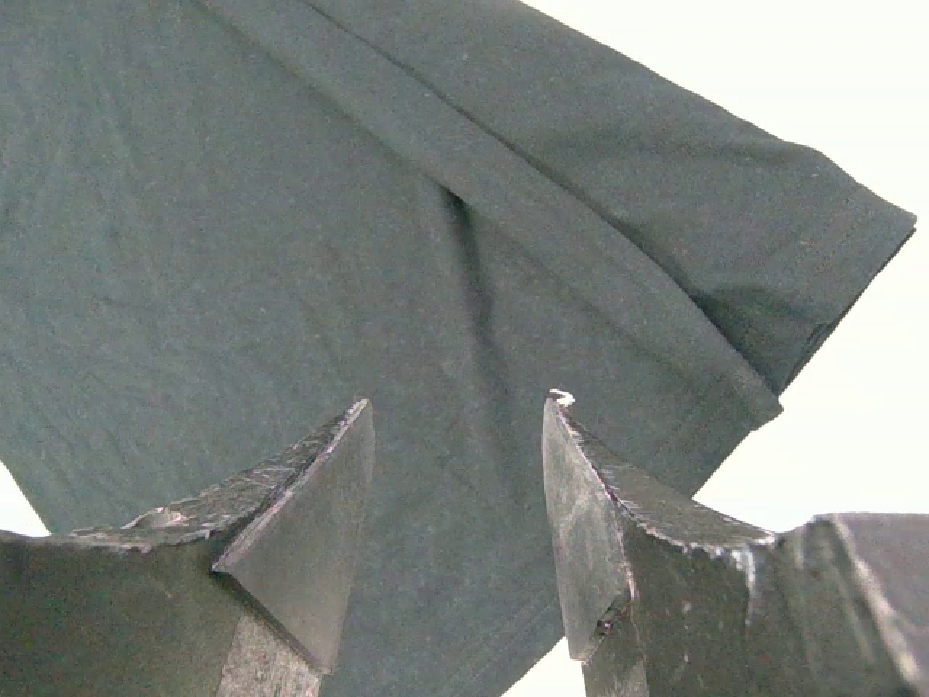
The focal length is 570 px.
Q: If the camera image were accidentally flipped horizontally once, which side of the gripper would the hemmed sleeve located at (725, 218) be on, left or right?
A: left
Q: In a sideways sweep starting at the far right edge of the camera view, does the gripper line up with the hemmed sleeve located at (725, 218) before or after its current spot?
A: before
Q: With the camera turning rightward, would whatever is at the centre of the current view leave the shot later or earlier than the cloth located at (291, 218)?
A: later
